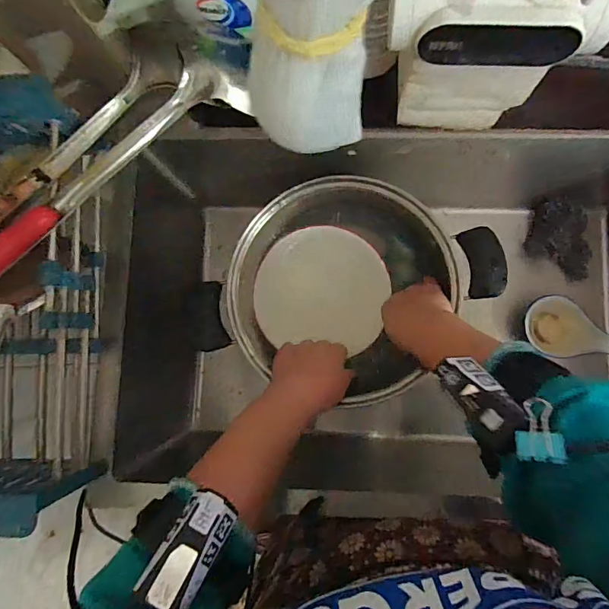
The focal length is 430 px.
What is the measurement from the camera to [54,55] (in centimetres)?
54.8

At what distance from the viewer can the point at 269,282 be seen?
0.54 meters

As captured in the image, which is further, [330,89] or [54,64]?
[54,64]

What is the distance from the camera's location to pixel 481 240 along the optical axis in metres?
0.46

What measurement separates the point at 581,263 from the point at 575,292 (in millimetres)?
42

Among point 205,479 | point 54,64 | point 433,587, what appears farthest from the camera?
point 54,64

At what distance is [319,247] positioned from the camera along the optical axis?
533 mm

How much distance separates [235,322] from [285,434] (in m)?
0.15

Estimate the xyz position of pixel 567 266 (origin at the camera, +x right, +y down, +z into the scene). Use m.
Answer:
(0.366, -0.053, 0.585)

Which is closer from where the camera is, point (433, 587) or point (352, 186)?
point (433, 587)

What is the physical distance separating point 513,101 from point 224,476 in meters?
0.40

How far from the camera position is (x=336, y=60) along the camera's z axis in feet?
0.39

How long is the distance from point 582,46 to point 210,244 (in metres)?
0.49

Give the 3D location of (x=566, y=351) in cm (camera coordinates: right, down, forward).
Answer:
(35.0, 6.2, 56.4)

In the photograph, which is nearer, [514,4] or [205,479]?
[514,4]

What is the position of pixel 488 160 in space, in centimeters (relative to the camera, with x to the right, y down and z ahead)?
(25.1, -19.7, 57.6)

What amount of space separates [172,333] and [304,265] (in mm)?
191

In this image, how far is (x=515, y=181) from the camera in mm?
576

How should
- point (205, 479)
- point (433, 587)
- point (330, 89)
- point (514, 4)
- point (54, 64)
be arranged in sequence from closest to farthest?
point (330, 89) → point (433, 587) → point (514, 4) → point (205, 479) → point (54, 64)

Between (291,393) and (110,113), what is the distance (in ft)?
0.97

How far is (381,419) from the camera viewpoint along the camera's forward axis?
738 millimetres

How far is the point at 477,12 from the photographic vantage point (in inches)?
10.65

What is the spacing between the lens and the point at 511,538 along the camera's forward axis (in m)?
0.35
